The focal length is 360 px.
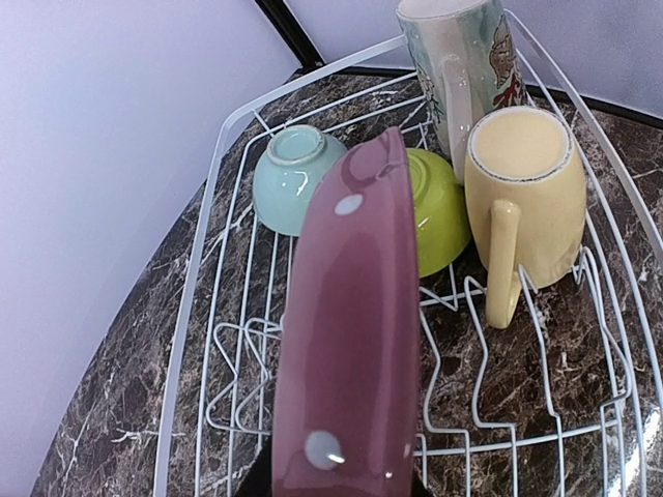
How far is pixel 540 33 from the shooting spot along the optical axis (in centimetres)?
30.2

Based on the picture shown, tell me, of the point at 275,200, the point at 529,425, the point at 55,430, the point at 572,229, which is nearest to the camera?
the point at 572,229

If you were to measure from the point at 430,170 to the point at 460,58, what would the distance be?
8.5 cm

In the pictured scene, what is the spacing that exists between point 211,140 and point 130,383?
406mm

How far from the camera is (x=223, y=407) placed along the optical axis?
1.086 feet

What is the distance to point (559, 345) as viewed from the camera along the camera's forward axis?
21.0 centimetres

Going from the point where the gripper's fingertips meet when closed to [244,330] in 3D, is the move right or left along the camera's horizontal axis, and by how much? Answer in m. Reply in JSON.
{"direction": "left", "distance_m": 0.083}

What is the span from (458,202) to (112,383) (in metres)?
0.517

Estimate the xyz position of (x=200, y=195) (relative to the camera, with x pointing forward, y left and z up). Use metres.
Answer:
(0.535, 0.193, 0.086)

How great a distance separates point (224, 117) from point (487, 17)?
18.94 inches

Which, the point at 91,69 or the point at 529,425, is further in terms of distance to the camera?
the point at 91,69

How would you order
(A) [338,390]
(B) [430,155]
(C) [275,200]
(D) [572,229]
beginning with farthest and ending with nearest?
(C) [275,200]
(B) [430,155]
(D) [572,229]
(A) [338,390]

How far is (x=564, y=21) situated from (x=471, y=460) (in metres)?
0.429

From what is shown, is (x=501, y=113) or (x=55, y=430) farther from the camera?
(x=55, y=430)

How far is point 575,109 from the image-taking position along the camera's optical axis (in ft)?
0.915

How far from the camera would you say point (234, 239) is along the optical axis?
17.33 inches

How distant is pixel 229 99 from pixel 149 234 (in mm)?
264

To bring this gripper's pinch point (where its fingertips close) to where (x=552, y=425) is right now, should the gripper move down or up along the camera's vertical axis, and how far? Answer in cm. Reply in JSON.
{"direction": "down", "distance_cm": 6.6}

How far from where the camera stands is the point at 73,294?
47.9cm

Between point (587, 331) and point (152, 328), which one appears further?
point (152, 328)

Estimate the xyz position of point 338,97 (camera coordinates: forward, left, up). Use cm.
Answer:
(47.5, -2.2, 21.6)

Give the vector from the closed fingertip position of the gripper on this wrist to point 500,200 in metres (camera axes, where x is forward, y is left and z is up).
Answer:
(0.067, -0.085, 0.078)

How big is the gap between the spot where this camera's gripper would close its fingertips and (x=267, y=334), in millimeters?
260

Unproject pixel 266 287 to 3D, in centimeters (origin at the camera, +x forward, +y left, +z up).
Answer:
(37.5, 6.0, -4.0)

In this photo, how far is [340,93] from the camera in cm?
48.0

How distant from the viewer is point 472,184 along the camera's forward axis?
0.575ft

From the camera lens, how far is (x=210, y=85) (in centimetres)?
52.5
